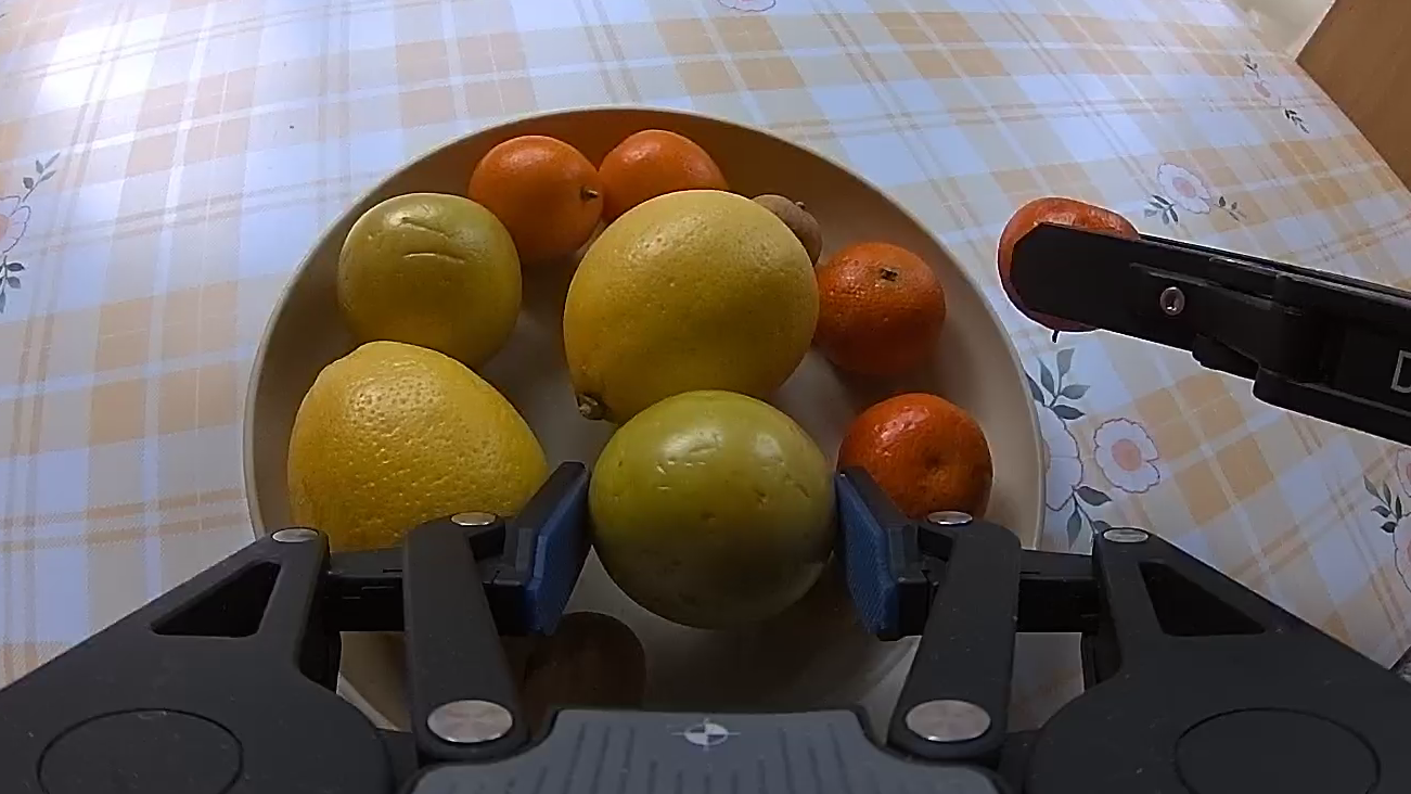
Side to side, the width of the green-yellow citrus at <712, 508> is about 4 cm.
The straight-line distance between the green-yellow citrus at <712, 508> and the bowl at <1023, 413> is 11 cm.
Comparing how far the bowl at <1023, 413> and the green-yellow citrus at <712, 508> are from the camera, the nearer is the green-yellow citrus.
